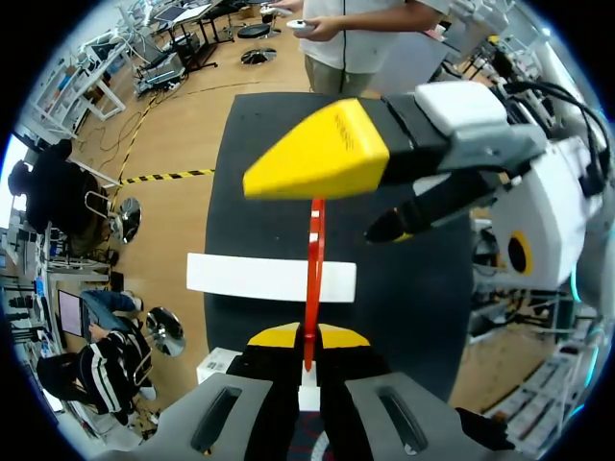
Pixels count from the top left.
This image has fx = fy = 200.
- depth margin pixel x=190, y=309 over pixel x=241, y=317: 71.1 cm.
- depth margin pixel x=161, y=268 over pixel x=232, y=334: 73.5 cm.
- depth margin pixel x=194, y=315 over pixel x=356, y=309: 68.9 cm.
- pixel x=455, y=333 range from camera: 41.4 cm.
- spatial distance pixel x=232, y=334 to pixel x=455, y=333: 57.6 cm.
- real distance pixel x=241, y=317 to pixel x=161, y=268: 114.9 cm.
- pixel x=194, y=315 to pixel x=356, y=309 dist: 115.6 cm.
